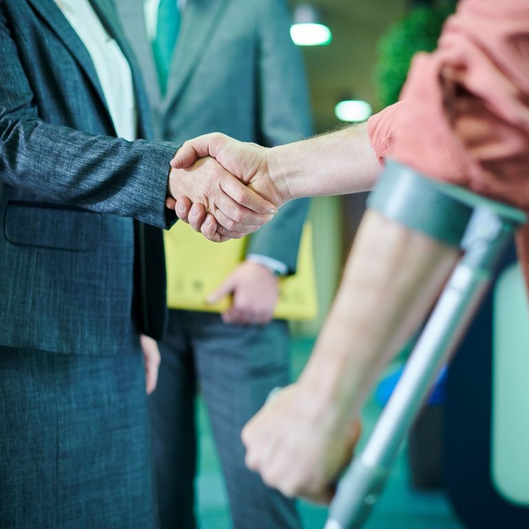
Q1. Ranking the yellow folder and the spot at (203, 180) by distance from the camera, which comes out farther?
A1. The yellow folder

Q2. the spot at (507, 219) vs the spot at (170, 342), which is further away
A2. The spot at (170, 342)

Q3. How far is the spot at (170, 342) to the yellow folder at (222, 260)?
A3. 6.5 inches

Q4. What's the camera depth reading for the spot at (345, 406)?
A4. 33.5 inches

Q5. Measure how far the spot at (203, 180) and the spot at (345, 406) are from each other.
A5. 16.6 inches

